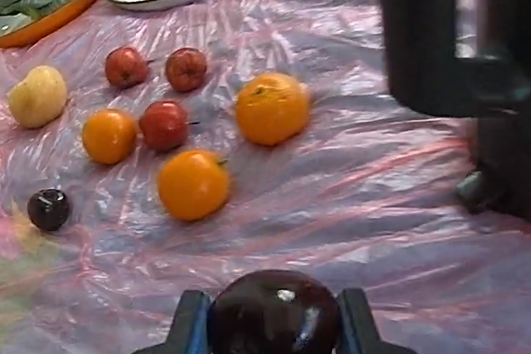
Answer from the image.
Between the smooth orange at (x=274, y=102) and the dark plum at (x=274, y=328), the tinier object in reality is the dark plum.
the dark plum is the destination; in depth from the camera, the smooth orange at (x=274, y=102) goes closer
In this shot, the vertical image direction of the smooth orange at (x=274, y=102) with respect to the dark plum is up.
